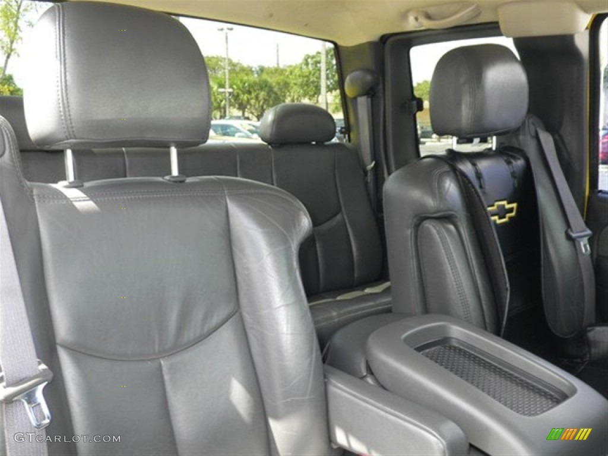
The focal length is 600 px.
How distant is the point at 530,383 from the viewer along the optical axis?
1387 millimetres

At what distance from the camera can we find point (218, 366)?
1295mm

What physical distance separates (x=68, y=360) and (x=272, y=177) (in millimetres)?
1721

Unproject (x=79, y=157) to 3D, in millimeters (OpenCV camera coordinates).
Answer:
(-842, -264, 2260)

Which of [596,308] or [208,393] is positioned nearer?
[208,393]

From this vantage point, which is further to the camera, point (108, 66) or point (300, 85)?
point (300, 85)

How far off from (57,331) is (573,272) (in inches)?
78.5

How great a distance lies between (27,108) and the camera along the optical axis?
3.90ft

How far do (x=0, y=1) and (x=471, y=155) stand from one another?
5.57ft

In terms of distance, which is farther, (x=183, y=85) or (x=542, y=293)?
(x=542, y=293)

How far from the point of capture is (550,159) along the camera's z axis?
2.40 meters

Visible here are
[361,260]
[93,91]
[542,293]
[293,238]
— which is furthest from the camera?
[361,260]

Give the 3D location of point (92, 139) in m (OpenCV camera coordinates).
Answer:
(-0.41, -0.17, 1.18)

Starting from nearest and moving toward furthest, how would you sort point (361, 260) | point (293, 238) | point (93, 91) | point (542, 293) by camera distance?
point (93, 91)
point (293, 238)
point (542, 293)
point (361, 260)

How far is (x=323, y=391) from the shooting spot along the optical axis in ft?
4.49

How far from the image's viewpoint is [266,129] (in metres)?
2.79

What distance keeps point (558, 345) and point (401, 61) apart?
5.60 ft

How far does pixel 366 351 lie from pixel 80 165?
1.34 m

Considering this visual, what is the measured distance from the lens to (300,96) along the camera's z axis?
3119 mm

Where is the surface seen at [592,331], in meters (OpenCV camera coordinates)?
(1.17, 0.42, 2.45)

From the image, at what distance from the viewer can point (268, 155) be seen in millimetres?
2756

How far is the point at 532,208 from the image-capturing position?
232cm

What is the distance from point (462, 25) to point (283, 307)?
7.10ft
